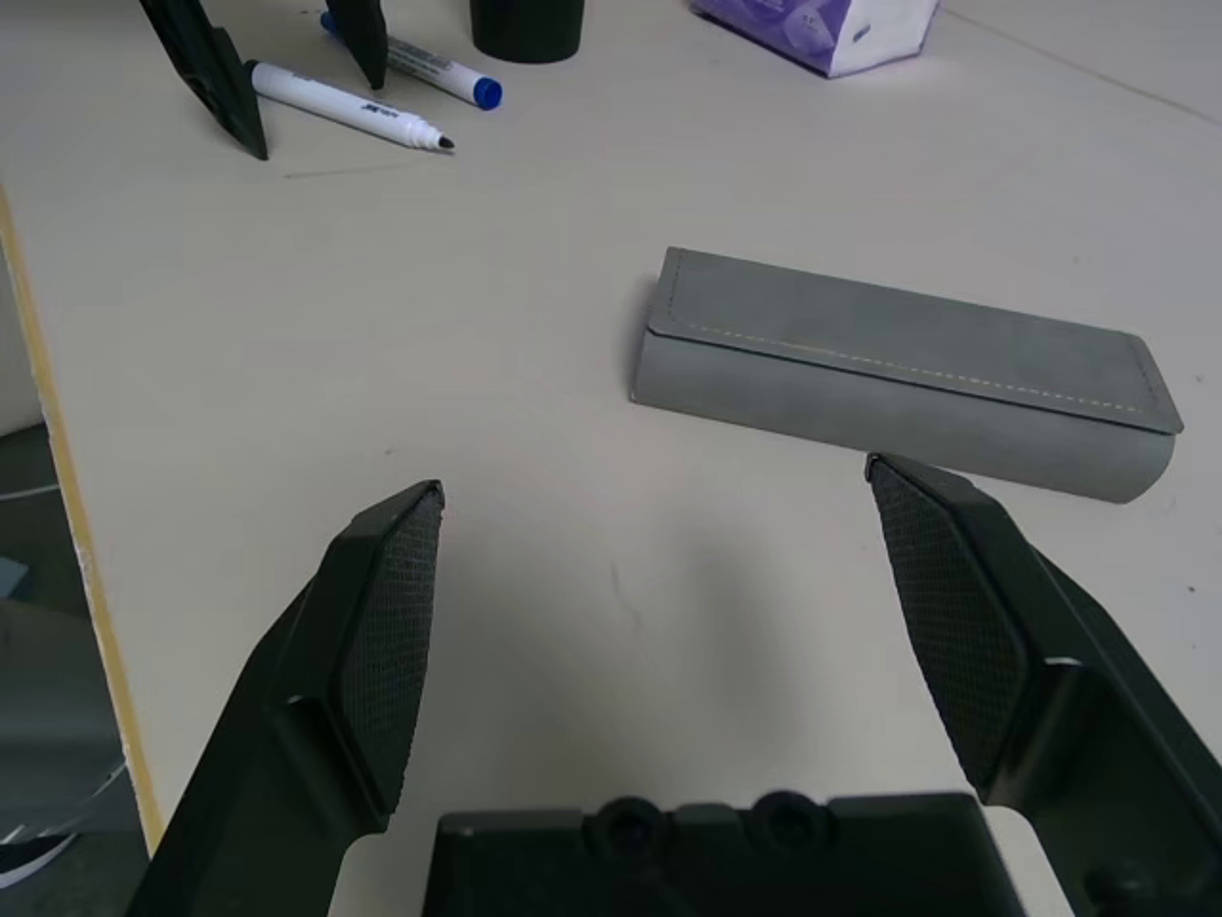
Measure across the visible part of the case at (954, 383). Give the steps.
Physical span ~ 15.6 cm
Edge pixels: (647, 320), (1183, 431)
Apparent span = sqrt((1183 - 647)**2 + (431 - 320)**2) = 547 px
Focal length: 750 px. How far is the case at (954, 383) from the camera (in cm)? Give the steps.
Distance = focal length * physical span / apparent span = 750 * 15.6 / 547 = 21.4 cm
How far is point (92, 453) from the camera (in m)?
0.206
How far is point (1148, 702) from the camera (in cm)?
7.2
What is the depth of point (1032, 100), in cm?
44.4
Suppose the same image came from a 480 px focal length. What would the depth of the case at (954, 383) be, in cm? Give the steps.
Distance = focal length * physical span / apparent span = 480 * 15.6 / 547 = 13.7 cm
